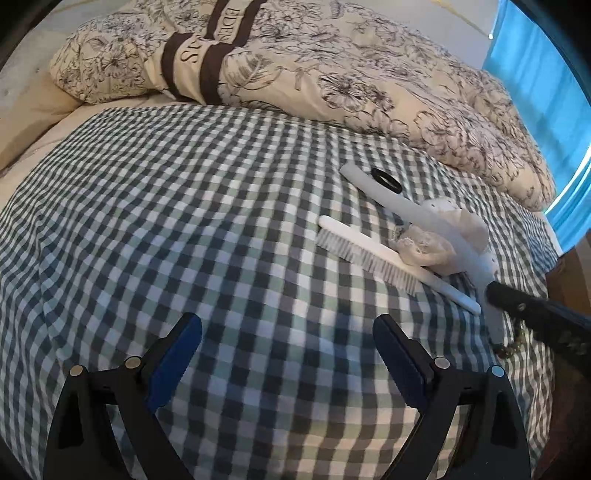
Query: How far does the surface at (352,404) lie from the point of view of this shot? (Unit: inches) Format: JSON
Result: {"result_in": 4.1}
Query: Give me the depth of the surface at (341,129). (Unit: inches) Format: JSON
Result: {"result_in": 11.2}
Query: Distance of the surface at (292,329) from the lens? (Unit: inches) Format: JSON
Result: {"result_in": 5.0}
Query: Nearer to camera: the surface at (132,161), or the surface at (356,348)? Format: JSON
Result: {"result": "surface at (356,348)"}
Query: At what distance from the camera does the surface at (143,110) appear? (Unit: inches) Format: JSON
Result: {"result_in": 10.4}
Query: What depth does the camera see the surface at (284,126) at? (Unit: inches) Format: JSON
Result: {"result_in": 10.5}
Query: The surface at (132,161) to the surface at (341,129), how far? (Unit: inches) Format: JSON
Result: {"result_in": 10.8}
